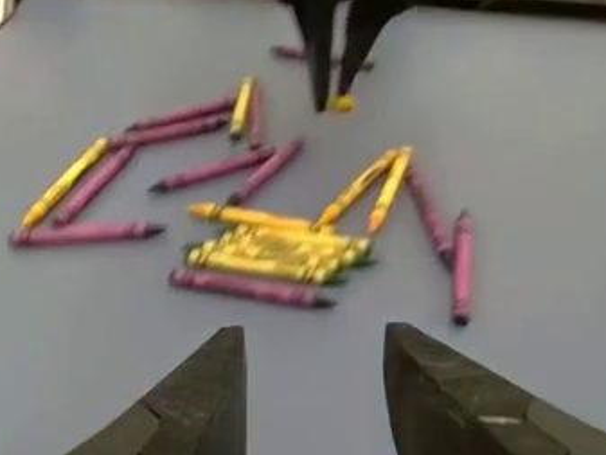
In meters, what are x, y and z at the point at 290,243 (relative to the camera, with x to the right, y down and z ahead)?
(-0.008, 0.010, 0.340)

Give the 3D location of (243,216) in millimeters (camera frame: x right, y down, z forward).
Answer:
(-36, -6, 353)

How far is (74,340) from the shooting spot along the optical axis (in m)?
0.286

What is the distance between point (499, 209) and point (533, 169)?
56 millimetres

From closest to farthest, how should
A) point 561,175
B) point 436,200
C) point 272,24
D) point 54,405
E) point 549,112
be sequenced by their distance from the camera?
point 54,405 → point 436,200 → point 561,175 → point 549,112 → point 272,24

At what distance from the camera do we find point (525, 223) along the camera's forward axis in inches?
14.86

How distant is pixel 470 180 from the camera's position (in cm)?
40.7

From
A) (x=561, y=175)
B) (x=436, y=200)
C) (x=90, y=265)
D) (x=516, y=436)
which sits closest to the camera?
(x=516, y=436)

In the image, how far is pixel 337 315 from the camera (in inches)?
12.25

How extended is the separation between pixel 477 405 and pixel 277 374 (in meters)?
0.216

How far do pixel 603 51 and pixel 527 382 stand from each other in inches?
15.85

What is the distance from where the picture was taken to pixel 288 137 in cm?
43.1

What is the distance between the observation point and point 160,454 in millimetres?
60

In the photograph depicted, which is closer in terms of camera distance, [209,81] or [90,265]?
[90,265]

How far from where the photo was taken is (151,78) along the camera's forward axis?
1.591 feet

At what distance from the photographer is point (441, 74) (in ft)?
1.696

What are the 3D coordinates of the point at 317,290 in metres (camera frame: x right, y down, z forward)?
(0.007, 0.035, 0.323)

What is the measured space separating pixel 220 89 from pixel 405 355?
0.417m

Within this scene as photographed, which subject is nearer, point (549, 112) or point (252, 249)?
point (252, 249)

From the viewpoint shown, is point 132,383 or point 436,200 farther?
point 436,200

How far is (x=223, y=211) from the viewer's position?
356mm

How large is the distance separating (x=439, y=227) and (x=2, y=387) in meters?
0.256

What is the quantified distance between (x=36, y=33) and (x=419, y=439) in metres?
0.566
